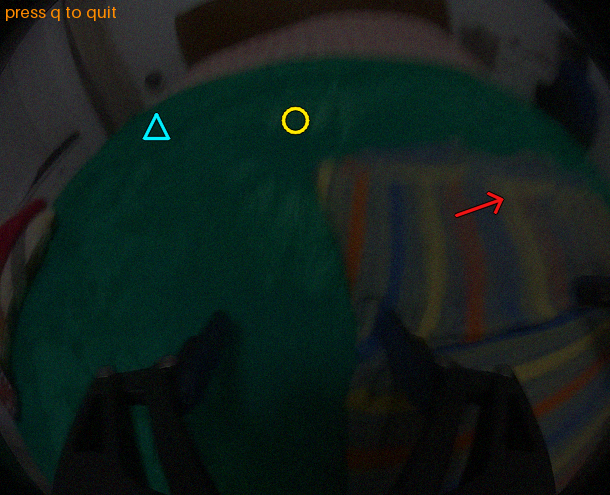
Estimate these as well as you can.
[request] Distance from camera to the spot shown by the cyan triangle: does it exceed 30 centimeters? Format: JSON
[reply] {"result": true}
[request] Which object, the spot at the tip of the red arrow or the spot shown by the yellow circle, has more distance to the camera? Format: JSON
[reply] {"result": "spot shown by the yellow circle"}
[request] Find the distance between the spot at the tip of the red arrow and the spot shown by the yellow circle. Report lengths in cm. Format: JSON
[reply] {"result_cm": 24.2}
